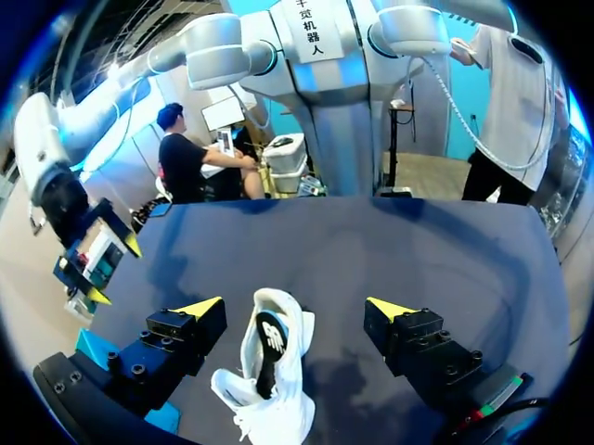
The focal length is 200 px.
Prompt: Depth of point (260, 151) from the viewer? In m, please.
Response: About 2.679 m.

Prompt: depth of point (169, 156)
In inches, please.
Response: About 40.8 in.

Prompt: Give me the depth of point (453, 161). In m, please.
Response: About 1.721 m.

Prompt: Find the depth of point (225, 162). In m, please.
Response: About 1.178 m.

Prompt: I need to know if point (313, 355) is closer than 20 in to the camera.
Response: Yes.

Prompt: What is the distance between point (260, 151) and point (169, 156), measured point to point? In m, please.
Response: About 1.787 m.

